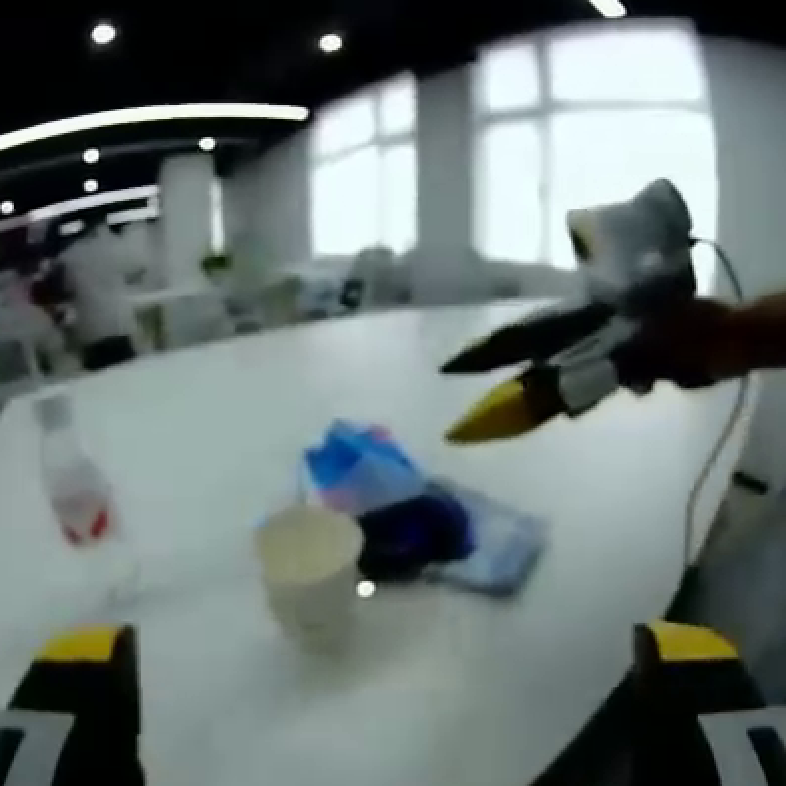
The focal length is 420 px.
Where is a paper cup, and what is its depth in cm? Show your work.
Pixel: (309, 548)
Endpoints: (260, 570), (355, 583)
Apparent span = √((355 − 260)² + (583 − 570)²) = 96 px
Actual span ≈ 5.6 cm
Distance = focal length × actual span / apparent span = 420 × 5.6 / 96 = 24.5 cm
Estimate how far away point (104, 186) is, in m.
4.11
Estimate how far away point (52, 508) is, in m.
0.23
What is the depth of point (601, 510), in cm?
40.5
